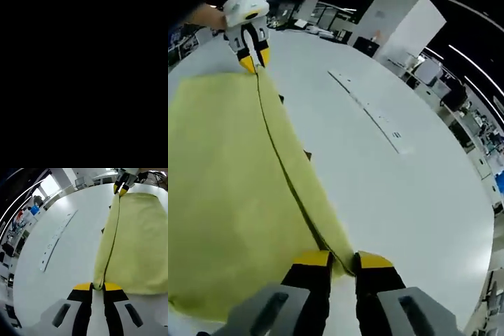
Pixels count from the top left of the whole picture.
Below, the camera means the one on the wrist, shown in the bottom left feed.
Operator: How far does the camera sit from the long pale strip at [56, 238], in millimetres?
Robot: Somewhere near 261 millimetres.
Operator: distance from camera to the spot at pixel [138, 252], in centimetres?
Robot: About 11.0 centimetres from the camera.
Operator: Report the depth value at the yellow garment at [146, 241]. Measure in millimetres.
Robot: About 110 millimetres.
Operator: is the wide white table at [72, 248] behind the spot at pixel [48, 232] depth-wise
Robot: No
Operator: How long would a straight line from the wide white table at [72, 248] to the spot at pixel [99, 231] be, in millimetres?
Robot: Looks like 84 millimetres.
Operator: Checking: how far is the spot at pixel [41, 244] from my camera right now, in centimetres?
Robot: Roughly 31.2 centimetres from the viewpoint.
